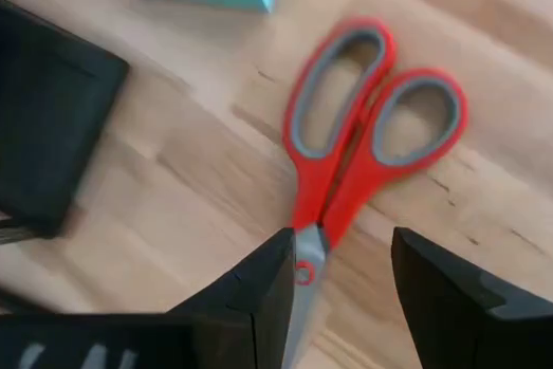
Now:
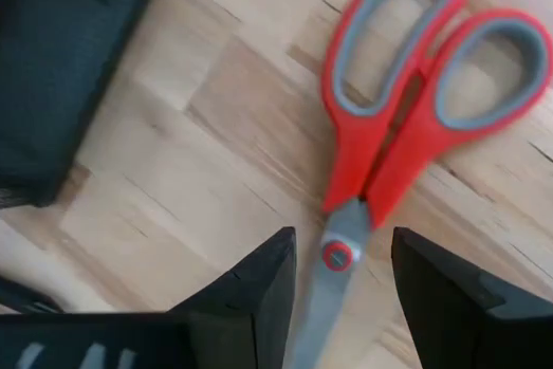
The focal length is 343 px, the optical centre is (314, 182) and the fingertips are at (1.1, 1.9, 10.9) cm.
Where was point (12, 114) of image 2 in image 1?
[25, 166]
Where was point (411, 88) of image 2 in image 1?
[352, 136]
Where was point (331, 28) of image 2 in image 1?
[285, 89]
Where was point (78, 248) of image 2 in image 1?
[78, 271]
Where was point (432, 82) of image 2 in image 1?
[370, 130]
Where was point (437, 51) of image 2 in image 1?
[372, 104]
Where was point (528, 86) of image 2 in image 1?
[445, 131]
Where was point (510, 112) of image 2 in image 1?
[430, 152]
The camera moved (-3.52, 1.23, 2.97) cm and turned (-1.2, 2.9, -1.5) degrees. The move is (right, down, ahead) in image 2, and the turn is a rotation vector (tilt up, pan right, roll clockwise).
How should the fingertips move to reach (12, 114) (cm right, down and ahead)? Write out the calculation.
Match in image 1: (25, 166)
Lens distortion: small
With the camera's turn undone = (25, 166) rotated by (1.2, -2.9, 1.5) degrees = (-6, 150)
Parallax in y = 150 - 114 = 36 px
Pixels from centre = 150 - 182 = -32 px
Depth = (focal length · move down - pixels from centre · move ahead) / parallax = (343 · 1.23 - (-32) · 2.97) / 36 = (421.89 - (-95.04)) / 36 = 516.93 / 36 = 14.4 cm
Right of the camera ≈ -12.9 cm
Down from the camera ≈ -2.9 cm
From the fingertips = (right, down, depth) - fingertips = (-12.9, -2.9, 14.4) - (1.1, 1.9, 10.9) = (-14.0, -4.8, 3.5) cm
Between the fingers? no
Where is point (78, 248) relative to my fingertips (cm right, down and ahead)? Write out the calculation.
Match in image 1: (78, 271)
Lens distortion: small, but the point shifts too little to triangulate reliably
Estimated depth ≈ 14.7 cm
Right of the camera ≈ -10.3 cm
Down from the camera ≈ 2.9 cm
From the fingertips = (right, down, depth) - fingertips = (-10.3, 2.9, 14.7) - (1.1, 1.9, 10.9) = (-11.4, 1.0, 3.8) cm
Between the fingers? no
